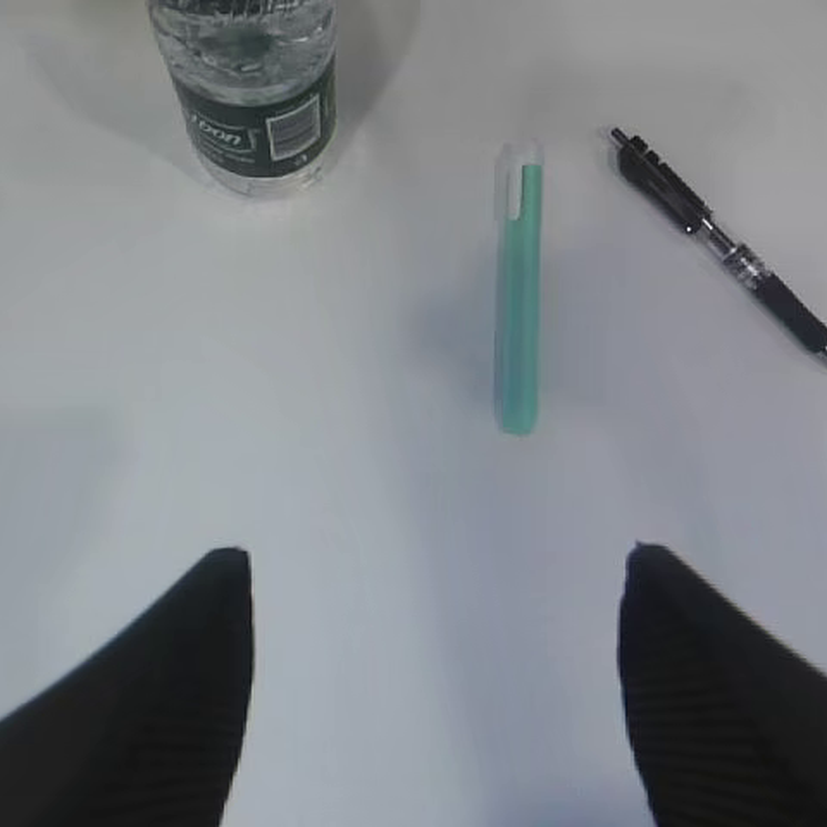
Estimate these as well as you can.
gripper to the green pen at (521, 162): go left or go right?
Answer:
right
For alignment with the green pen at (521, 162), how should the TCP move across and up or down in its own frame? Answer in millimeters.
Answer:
40 millimeters right, 30 millimeters up
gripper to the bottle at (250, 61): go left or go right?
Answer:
left
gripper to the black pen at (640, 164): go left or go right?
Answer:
right
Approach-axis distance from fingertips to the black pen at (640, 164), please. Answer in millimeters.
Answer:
285 millimeters
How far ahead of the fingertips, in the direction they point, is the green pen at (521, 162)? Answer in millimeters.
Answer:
287 millimeters
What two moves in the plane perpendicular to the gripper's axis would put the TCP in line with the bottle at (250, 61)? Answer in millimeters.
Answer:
56 millimeters left, 72 millimeters up
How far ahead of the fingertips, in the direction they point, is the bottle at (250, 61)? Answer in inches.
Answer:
7.1 inches
